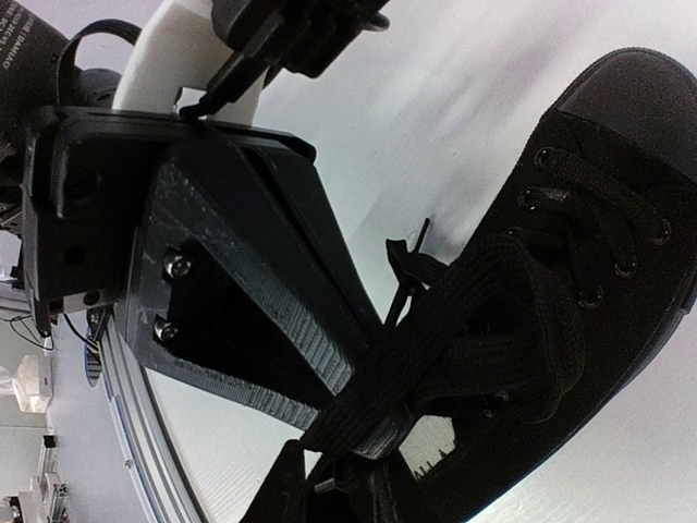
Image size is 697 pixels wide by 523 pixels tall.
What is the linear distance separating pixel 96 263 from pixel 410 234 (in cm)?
15.0

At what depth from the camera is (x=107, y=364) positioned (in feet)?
1.304

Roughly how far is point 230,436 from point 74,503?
58.7 cm

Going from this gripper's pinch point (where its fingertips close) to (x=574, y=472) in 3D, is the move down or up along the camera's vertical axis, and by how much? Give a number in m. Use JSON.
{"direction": "down", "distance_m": 0.038}

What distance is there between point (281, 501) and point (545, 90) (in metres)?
0.202

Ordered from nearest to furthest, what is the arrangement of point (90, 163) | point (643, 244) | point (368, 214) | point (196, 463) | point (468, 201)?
1. point (90, 163)
2. point (643, 244)
3. point (468, 201)
4. point (368, 214)
5. point (196, 463)

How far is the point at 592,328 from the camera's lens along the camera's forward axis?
0.101 metres

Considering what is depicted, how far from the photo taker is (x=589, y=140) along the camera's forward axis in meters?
0.105

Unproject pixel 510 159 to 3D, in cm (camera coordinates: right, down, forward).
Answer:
(8.3, -5.0, 16.6)

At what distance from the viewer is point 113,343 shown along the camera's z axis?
0.391 meters

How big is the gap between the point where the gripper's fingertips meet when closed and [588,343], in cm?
8.2

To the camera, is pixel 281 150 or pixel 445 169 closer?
pixel 281 150

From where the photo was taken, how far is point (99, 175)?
6.8 centimetres

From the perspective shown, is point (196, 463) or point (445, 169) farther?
point (196, 463)

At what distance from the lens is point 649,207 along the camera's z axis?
91mm

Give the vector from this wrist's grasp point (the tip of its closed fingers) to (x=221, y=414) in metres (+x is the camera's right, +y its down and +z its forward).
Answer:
(-0.093, 0.064, 0.166)

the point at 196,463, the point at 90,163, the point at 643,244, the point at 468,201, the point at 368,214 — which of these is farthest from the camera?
the point at 196,463

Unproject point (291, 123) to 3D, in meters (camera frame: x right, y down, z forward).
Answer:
(-0.038, -0.106, 0.273)

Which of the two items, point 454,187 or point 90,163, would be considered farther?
point 454,187

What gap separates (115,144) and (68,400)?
0.696 metres

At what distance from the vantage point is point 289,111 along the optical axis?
0.278 meters

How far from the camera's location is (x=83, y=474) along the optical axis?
1.466 feet

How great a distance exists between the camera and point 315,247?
0.278 feet

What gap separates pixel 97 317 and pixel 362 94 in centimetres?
41.6

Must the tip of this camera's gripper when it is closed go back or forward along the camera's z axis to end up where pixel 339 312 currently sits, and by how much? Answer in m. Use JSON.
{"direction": "back", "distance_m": 0.017}

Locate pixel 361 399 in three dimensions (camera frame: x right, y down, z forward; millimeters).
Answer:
(4, 27, 71)

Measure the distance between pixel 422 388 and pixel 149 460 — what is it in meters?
0.349
